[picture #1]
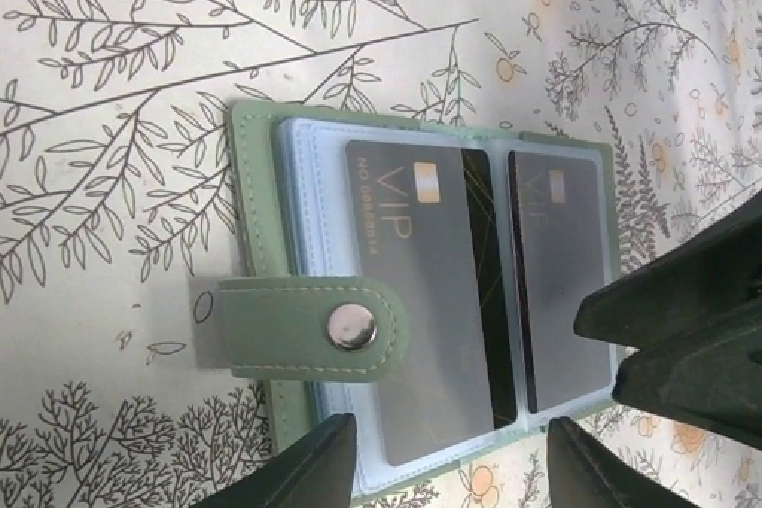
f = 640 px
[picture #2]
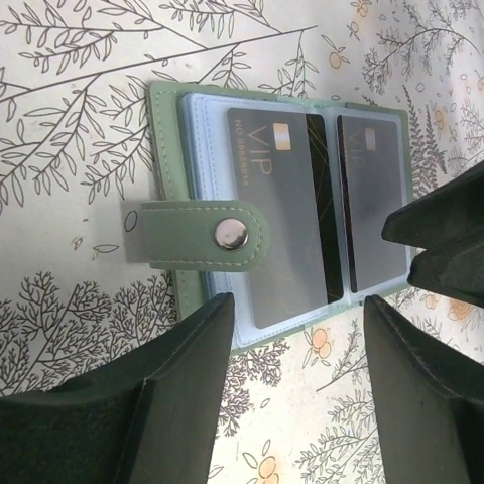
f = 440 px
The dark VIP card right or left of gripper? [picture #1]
Right
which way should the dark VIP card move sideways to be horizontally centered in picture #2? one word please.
Left
